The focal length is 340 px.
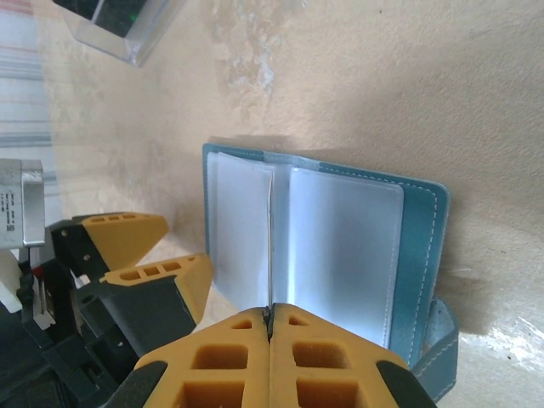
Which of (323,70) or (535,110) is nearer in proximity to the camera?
(535,110)

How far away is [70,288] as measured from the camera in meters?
0.21

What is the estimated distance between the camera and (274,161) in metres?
0.18

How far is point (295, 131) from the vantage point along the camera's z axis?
6.74 inches

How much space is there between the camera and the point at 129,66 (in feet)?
0.98

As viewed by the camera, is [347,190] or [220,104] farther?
[220,104]

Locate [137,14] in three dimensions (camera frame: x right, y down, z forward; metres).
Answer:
(-0.101, -0.143, 0.253)

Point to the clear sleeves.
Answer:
[339, 254]

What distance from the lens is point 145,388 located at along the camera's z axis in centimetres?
5.5

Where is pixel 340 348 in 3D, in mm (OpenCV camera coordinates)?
(15, 30, 70)

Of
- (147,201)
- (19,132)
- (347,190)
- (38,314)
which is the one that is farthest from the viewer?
(19,132)

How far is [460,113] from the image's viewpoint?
11.5 centimetres

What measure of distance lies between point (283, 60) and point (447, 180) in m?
0.10

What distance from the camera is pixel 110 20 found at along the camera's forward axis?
0.25 metres

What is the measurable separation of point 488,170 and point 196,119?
18.2 centimetres

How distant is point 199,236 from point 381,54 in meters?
0.18

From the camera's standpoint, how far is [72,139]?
1.554 ft

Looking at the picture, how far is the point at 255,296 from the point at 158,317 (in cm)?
5.6
